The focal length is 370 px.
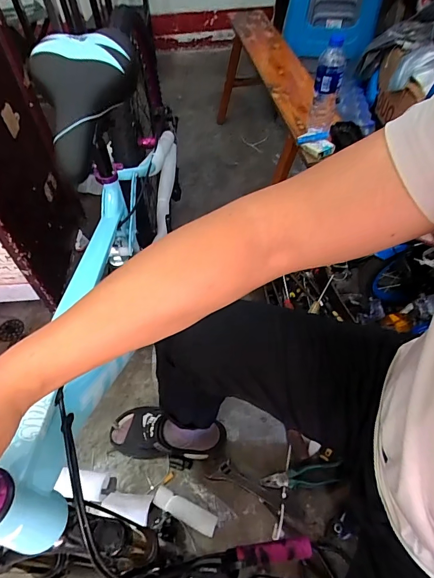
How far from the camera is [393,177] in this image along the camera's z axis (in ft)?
0.872

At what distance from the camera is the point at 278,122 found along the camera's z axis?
1.909m

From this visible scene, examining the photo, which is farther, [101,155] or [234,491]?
[234,491]

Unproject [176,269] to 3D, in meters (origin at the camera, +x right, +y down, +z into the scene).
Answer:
(-0.033, -0.016, 0.299)

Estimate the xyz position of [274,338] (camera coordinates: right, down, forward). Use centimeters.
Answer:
(8.5, 7.2, 54.1)

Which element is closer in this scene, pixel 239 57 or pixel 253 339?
pixel 253 339

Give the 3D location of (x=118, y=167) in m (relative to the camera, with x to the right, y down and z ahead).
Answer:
(-0.186, -0.231, 0.697)

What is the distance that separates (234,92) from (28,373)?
185.4 cm

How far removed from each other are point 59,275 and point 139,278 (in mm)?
945

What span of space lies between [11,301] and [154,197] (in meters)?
0.559

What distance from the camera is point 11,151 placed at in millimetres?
936

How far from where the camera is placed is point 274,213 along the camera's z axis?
302 mm

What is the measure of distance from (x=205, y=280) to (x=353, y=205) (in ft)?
0.420

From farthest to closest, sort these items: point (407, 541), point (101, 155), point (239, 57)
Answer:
point (239, 57) > point (101, 155) > point (407, 541)

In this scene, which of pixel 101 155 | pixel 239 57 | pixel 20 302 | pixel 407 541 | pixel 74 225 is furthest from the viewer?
pixel 239 57

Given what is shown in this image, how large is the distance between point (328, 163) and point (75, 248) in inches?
46.47

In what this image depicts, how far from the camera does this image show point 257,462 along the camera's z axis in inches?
34.60

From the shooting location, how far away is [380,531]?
45.1cm

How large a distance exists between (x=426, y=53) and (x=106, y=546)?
160.8cm

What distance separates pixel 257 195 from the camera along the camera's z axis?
0.325 metres

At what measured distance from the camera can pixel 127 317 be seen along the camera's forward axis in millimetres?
293

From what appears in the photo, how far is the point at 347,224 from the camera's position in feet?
0.933

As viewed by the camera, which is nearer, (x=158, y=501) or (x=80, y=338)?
(x=80, y=338)
